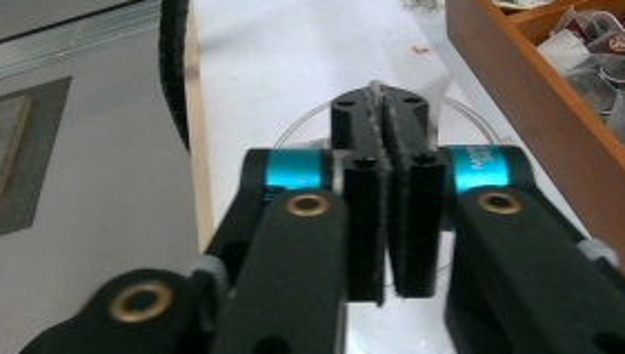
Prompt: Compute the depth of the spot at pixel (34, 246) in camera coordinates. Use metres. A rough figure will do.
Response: 1.2 m

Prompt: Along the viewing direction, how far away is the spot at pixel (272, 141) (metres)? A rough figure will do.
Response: 0.3 m

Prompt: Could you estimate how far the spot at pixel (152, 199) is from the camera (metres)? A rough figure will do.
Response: 1.2 m

